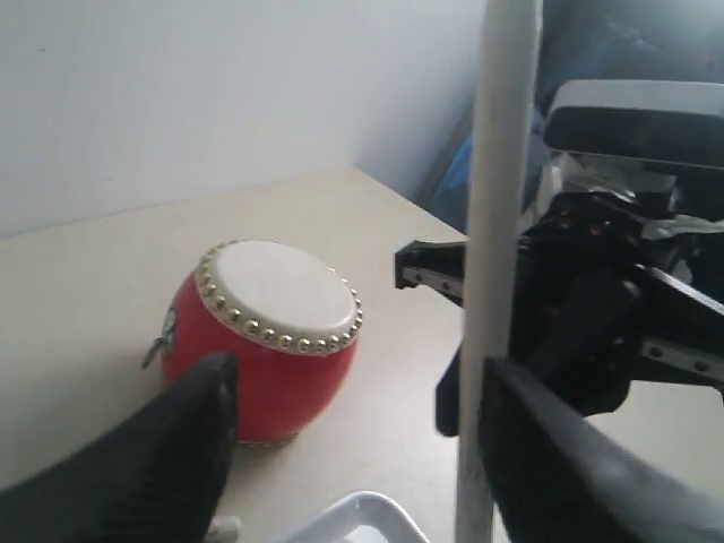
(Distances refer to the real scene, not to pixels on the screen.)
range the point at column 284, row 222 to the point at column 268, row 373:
36.4 cm
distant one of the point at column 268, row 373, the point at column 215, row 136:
the point at column 215, row 136
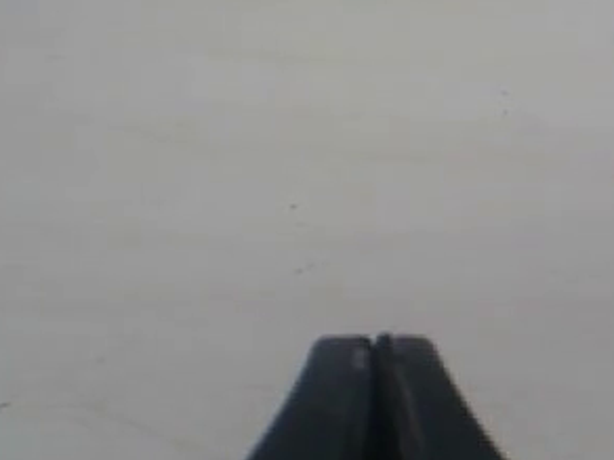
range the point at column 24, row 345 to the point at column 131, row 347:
3.4 cm
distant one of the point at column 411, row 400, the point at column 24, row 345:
the point at column 24, row 345
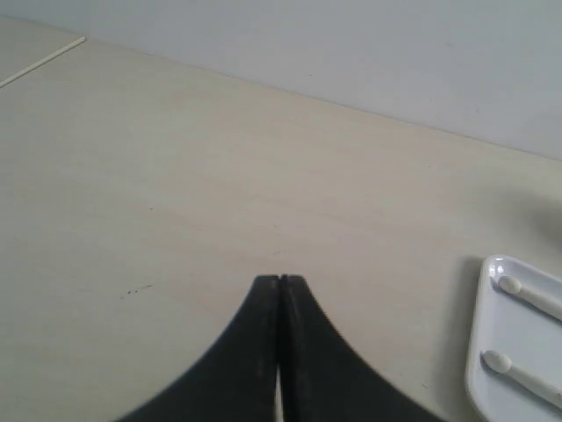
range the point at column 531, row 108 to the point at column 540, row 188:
14.1 cm
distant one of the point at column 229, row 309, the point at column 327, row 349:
the point at column 229, row 309
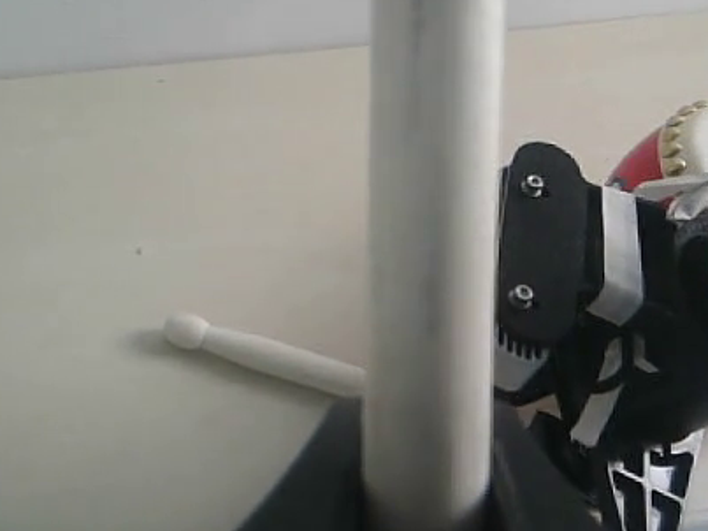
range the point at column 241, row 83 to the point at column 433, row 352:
45.9 cm
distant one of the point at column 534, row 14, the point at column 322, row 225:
the point at column 534, row 14
